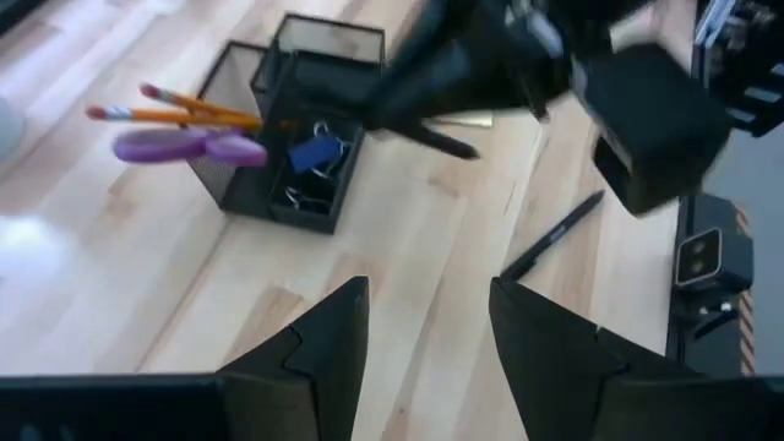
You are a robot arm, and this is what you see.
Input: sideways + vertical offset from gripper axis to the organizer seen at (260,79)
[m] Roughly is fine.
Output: left: 0.12 meters, up: 0.06 meters
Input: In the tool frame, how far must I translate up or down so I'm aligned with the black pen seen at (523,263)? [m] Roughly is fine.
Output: down: 0.09 meters
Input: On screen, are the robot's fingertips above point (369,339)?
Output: yes
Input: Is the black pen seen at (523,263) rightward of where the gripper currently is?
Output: yes
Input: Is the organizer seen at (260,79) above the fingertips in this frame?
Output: yes
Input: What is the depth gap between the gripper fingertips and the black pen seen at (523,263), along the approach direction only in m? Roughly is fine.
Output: 0.21 meters
